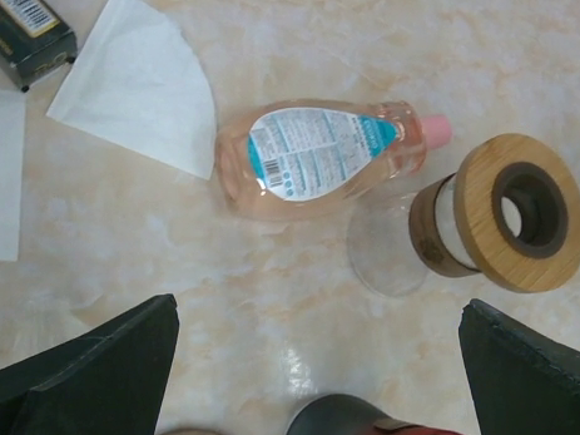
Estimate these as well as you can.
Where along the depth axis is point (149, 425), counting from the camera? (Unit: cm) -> 12.5
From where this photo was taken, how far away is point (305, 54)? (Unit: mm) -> 439
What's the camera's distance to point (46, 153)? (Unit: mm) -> 342
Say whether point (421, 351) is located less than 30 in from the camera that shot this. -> yes
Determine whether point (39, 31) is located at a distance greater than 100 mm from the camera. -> yes
